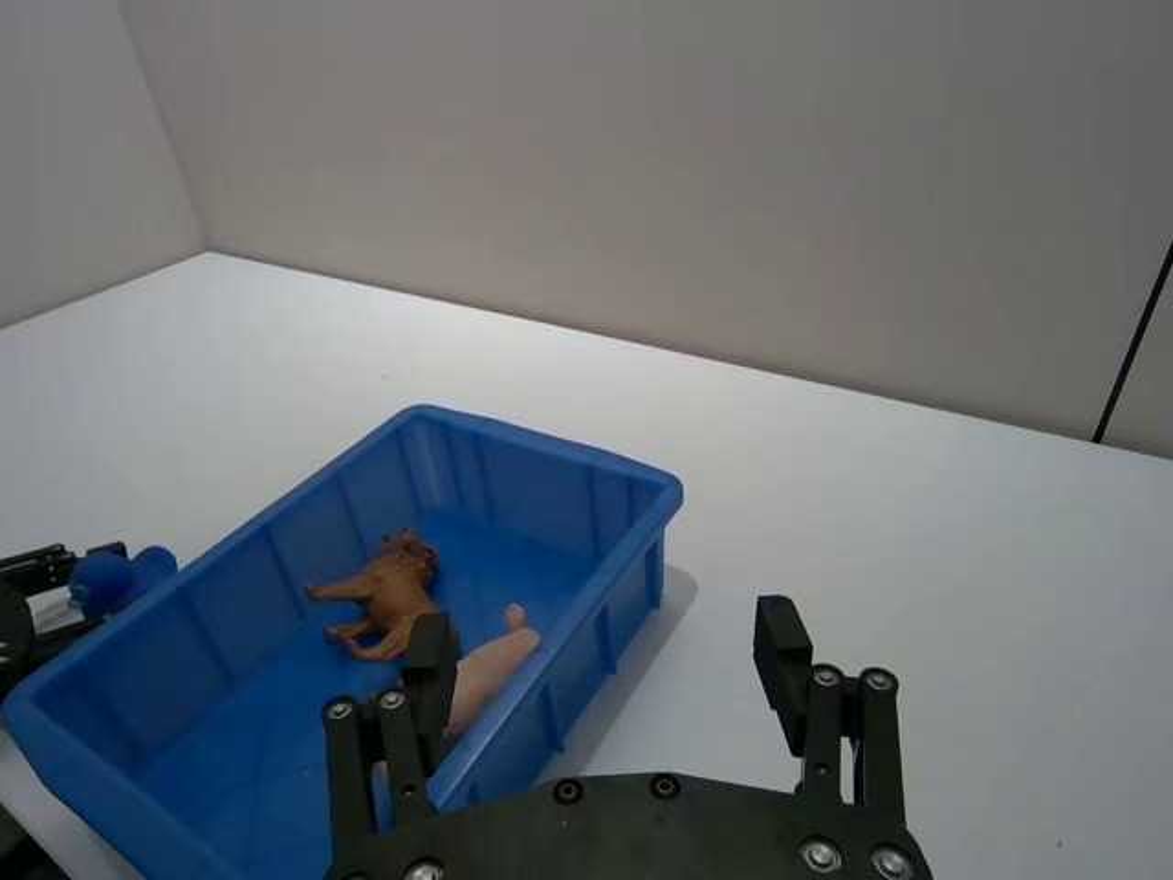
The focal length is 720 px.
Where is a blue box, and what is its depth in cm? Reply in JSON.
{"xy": [552, 461], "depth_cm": 37.6}
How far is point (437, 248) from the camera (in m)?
0.683
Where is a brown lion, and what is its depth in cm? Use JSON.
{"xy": [380, 591], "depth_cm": 35.6}
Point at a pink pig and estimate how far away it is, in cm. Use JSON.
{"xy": [481, 677], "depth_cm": 29.1}
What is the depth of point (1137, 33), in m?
0.349
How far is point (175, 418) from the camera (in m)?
0.576
